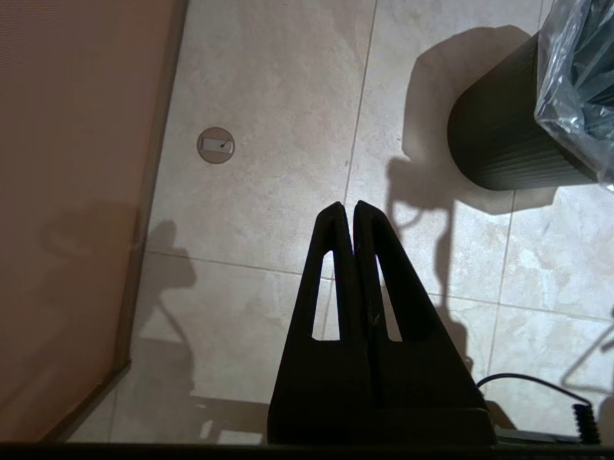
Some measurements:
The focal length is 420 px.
Seen from the camera, the round dark grey bin seen at (500, 150) lies at a depth of 23.0in.
The spot at (258, 176) is at a depth of 26.6in.
Of the spot at (137, 121) and the spot at (444, 156), nearest the camera position is the spot at (137, 121).
Seen from the camera, the spot at (565, 274) lies at a depth of 29.4in.
The actual distance between the round dark grey bin seen at (500, 150) and the spot at (258, 176) is close to 14.4in.
The distance separating the spot at (185, 41) and the spot at (598, 56) is roughly 23.1in.
In the comparison between the spot at (185, 41) and the spot at (598, 56), the closer to the camera is the spot at (598, 56).
